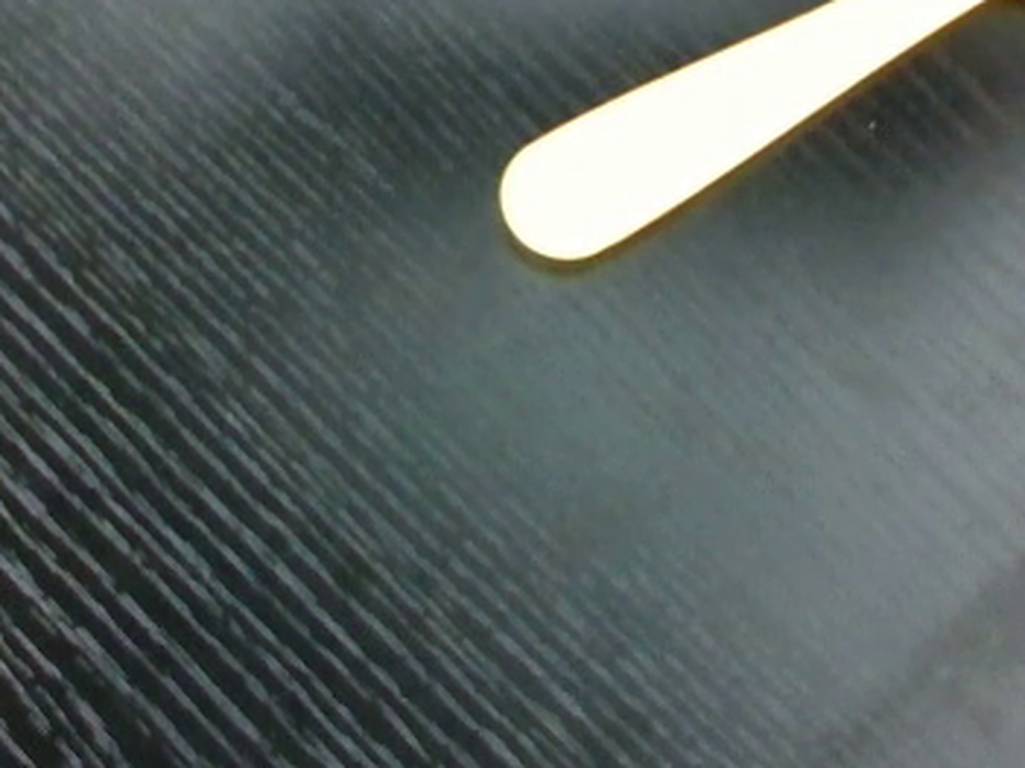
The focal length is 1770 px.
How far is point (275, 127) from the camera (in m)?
0.319
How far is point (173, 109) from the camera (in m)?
0.318
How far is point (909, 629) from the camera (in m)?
0.301
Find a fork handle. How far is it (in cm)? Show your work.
Pixel: (617, 167)
Edge pixels: (725, 52), (776, 140)
Span in pixels = √((776 − 725)² + (140 − 52)²) = 102 px
True span ≈ 2.0 cm
Depth = focal length × true span / span in pixels = 1770 × 2.0 / 102 = 34.7 cm
